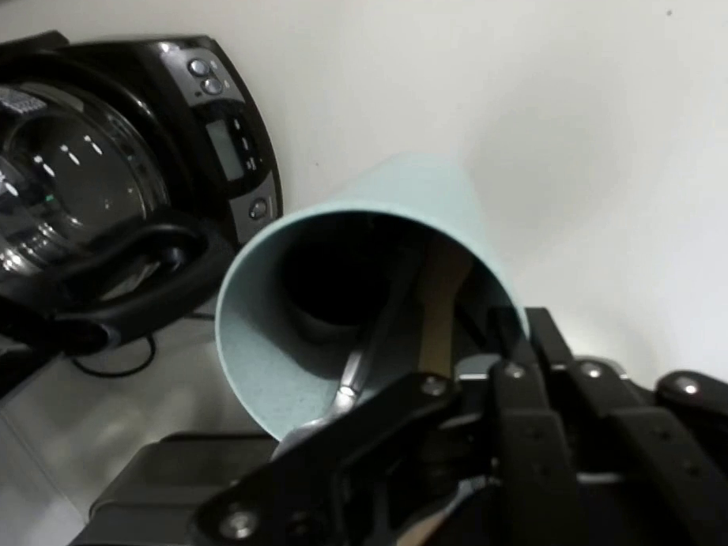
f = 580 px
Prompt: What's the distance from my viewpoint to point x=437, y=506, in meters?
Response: 0.120 meters

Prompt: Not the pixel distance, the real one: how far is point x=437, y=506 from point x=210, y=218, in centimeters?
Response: 31.3 centimeters

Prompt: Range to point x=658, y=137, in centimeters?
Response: 33.6 centimeters

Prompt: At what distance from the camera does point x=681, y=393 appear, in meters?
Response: 0.112 meters

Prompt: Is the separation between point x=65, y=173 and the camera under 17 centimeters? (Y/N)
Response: N

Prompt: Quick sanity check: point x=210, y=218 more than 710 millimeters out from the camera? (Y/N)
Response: N

